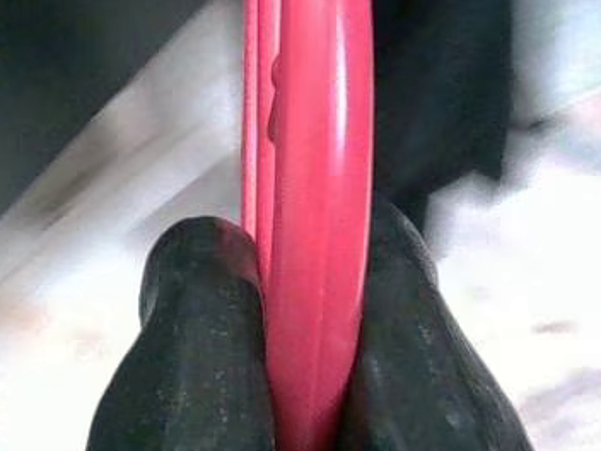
Depth check: which is nearer the camera, pixel x=596, y=270 or pixel x=344, y=240?
pixel x=344, y=240
Depth check: which is nearer the camera, pixel x=330, y=226 or pixel x=516, y=291?
pixel x=330, y=226
Could you estimate how far pixel x=367, y=291 is from the camera (centimetres)? Roughly is fine. Number only.
7
